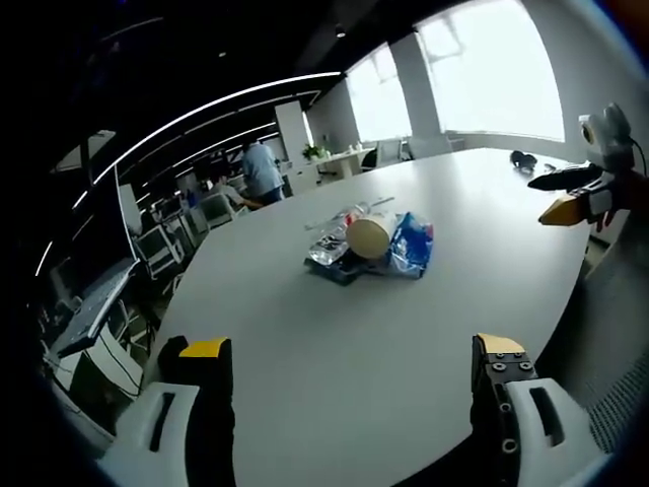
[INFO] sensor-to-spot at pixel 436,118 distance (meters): 2.32
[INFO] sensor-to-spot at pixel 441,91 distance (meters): 2.03
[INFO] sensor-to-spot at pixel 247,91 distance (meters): 2.93
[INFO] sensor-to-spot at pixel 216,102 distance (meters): 2.75
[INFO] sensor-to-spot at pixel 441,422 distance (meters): 0.13
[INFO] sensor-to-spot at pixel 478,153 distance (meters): 1.20
